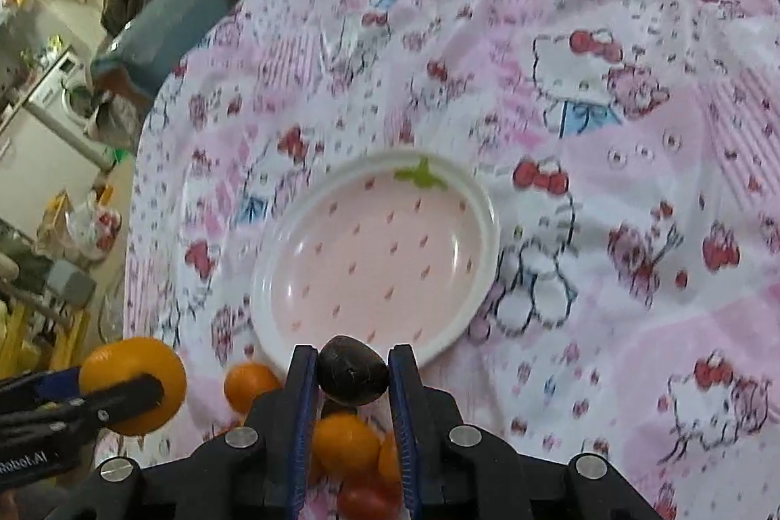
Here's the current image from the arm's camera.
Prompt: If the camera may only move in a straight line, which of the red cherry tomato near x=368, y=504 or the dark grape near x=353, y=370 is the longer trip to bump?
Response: The red cherry tomato

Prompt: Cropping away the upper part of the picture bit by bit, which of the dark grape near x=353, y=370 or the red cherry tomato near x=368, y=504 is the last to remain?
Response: The red cherry tomato

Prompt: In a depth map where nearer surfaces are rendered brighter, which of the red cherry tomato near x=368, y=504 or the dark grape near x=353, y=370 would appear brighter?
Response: The dark grape

